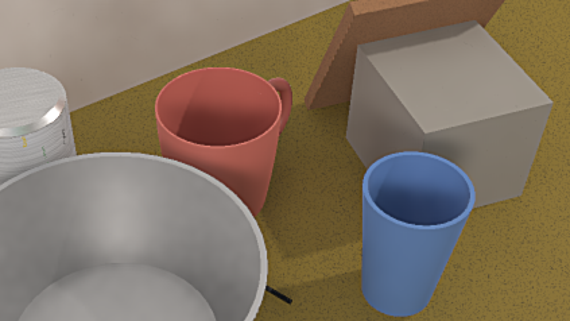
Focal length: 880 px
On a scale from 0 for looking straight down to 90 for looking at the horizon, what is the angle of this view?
48°
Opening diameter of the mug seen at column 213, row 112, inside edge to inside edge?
0.087 meters
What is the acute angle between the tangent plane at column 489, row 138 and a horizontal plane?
90°
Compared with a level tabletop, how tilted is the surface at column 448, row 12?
65°
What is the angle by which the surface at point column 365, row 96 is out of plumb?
0°
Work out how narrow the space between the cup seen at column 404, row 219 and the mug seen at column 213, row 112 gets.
0.079 meters
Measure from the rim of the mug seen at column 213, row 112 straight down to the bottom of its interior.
0.086 meters
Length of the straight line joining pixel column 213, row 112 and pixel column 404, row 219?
0.173 meters
